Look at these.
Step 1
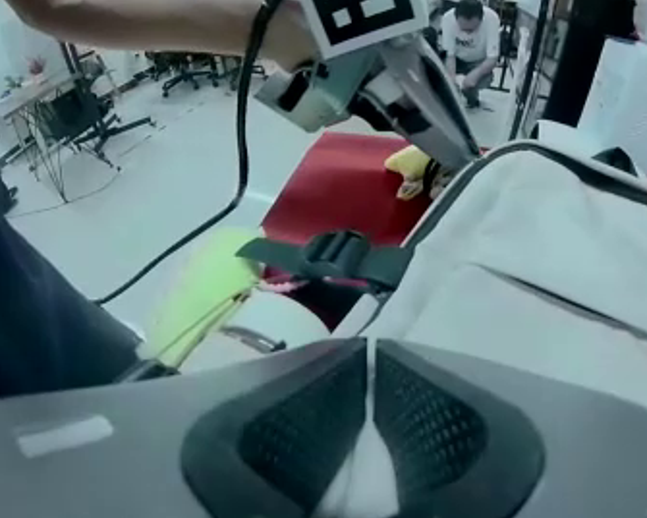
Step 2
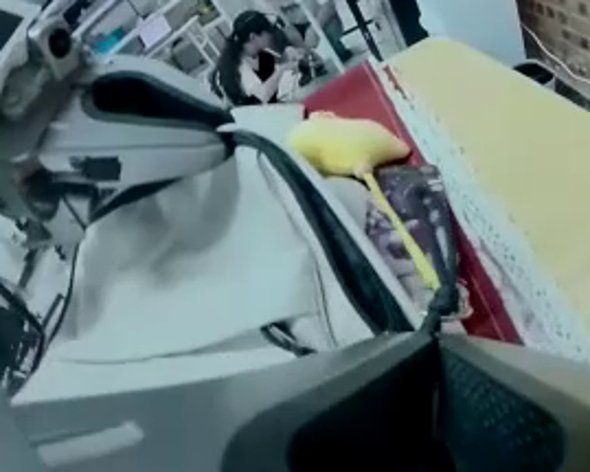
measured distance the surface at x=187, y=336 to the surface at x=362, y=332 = 0.1 metres.
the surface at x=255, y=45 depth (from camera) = 1.8 metres.
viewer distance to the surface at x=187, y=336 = 0.2 metres.
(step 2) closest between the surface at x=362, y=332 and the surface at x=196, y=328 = The surface at x=362, y=332.
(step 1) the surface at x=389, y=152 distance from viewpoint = 0.3 metres.
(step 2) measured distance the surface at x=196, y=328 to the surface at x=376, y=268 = 0.1 metres.
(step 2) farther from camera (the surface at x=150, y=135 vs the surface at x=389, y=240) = The surface at x=150, y=135.
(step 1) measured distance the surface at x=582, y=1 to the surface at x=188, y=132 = 2.8 metres.
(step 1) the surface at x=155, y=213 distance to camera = 1.6 metres.
